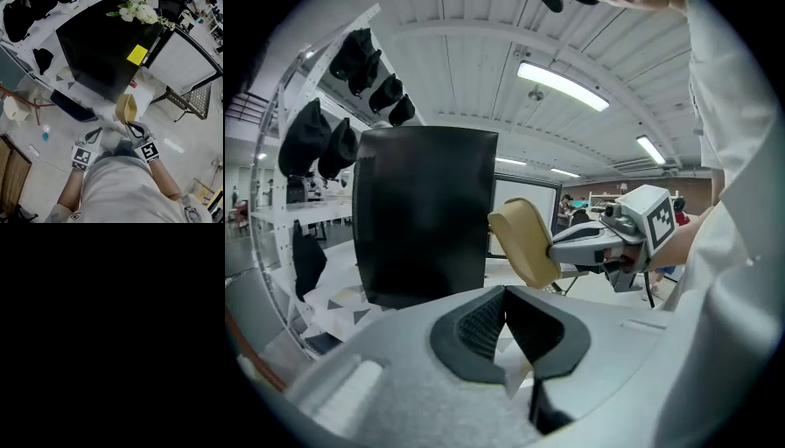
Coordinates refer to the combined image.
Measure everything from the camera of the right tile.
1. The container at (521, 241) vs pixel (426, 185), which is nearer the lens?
container at (521, 241)
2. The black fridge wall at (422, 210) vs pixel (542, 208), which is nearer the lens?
black fridge wall at (422, 210)
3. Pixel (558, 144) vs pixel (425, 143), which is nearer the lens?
pixel (425, 143)
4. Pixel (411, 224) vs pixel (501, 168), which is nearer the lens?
pixel (411, 224)
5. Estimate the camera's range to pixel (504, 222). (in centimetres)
18.0
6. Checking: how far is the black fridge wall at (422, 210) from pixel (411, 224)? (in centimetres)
4.3
